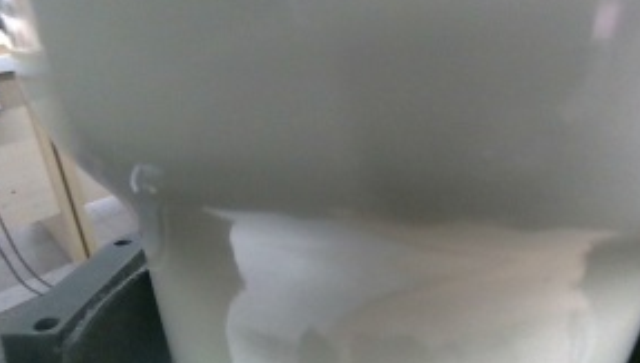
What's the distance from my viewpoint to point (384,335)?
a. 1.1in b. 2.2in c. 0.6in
b. 2.2in
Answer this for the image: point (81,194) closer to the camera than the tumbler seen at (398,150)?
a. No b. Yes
a. No
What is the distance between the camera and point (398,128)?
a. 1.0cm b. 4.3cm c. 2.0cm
b. 4.3cm
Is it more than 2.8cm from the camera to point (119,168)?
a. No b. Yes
b. Yes
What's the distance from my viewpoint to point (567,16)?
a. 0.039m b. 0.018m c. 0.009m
a. 0.039m
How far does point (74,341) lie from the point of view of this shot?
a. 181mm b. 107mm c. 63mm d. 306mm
c. 63mm
